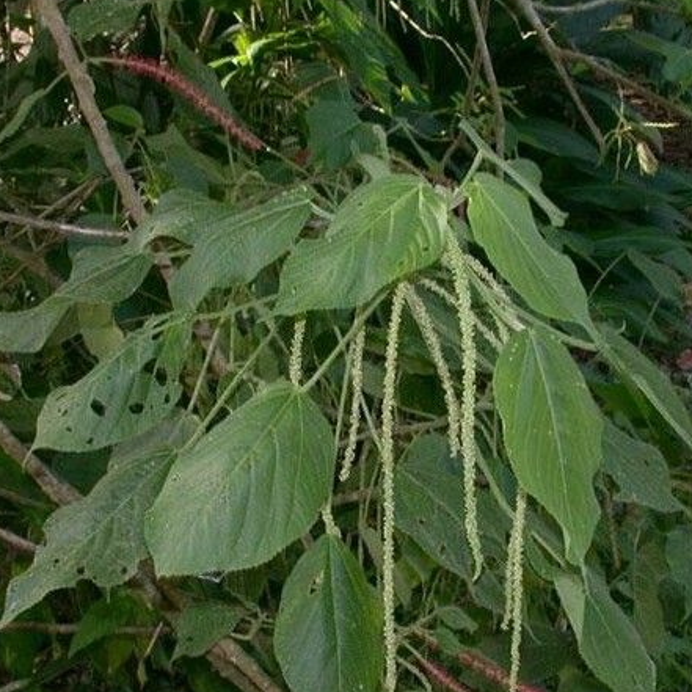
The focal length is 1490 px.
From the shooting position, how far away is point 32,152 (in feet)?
6.00

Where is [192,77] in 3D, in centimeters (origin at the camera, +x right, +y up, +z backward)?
(-15, 27, -151)

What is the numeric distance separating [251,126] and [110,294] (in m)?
1.06

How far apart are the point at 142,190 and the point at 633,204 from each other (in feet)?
9.44

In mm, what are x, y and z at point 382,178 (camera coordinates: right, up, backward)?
(18, 86, -762)

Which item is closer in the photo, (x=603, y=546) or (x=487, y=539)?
(x=487, y=539)

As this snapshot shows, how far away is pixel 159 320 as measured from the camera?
3.12 feet

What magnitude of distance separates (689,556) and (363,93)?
1.36 m

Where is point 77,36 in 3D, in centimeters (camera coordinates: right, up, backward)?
(-24, 28, -138)

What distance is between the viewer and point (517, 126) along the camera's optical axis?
409 centimetres

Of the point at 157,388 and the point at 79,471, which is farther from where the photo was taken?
the point at 79,471

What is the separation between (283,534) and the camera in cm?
72

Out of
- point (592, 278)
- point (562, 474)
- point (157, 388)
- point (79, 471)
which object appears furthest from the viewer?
point (592, 278)

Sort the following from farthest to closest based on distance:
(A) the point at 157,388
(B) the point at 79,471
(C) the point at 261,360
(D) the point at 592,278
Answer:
1. (D) the point at 592,278
2. (B) the point at 79,471
3. (C) the point at 261,360
4. (A) the point at 157,388

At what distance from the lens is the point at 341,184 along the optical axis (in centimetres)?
139

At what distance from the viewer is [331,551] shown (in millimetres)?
836

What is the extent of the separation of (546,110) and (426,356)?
3.55 meters

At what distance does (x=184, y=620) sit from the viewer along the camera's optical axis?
1.21 metres

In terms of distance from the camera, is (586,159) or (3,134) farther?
(586,159)

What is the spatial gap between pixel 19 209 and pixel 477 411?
0.68 metres

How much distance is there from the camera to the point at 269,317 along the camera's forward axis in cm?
83

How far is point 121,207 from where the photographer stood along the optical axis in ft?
5.72

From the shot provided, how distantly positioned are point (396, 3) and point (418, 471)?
48.0 inches
